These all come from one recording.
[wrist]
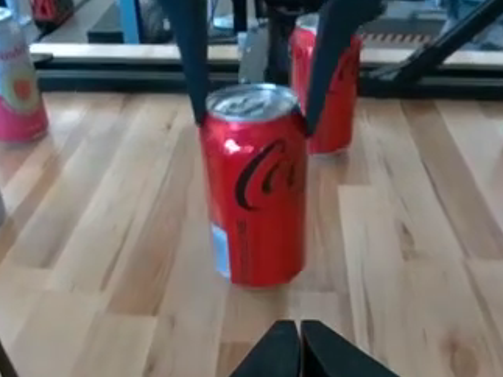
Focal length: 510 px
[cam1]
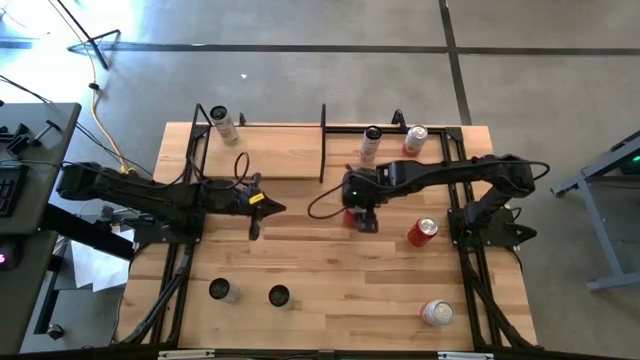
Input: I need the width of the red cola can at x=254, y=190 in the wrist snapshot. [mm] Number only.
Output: 58
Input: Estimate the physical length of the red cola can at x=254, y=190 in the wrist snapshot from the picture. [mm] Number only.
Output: 127
